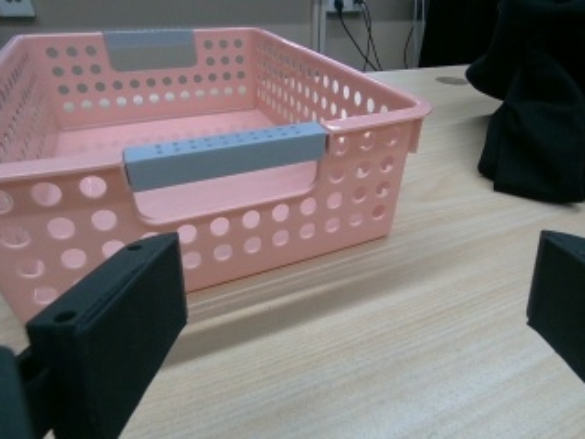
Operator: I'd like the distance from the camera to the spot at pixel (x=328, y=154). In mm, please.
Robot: 175 millimeters
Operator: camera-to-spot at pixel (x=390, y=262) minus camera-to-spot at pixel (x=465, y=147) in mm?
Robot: -140 millimeters
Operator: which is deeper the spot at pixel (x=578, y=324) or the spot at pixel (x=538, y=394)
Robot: the spot at pixel (x=538, y=394)
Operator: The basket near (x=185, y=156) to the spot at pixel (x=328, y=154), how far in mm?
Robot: 61 millimeters
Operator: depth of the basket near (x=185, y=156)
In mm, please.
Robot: 148 millimeters
